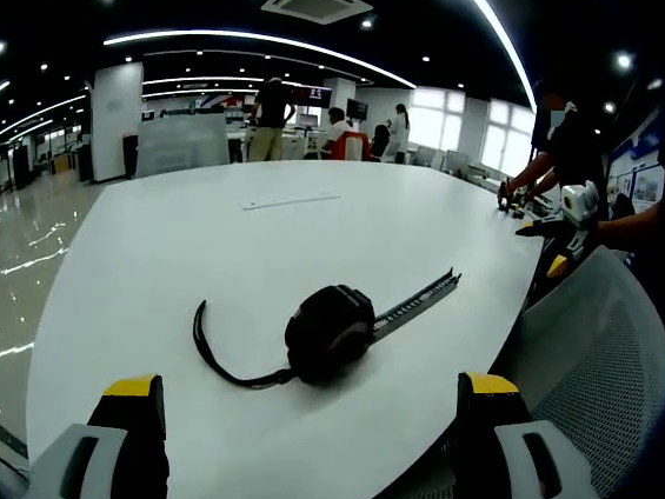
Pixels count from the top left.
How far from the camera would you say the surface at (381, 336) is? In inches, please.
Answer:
11.2
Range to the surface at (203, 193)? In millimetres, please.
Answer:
661
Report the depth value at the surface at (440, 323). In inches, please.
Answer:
12.4
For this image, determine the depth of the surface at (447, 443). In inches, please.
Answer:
6.6
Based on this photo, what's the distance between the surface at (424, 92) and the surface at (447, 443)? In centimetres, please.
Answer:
738.5
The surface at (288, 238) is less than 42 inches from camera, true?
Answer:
Yes
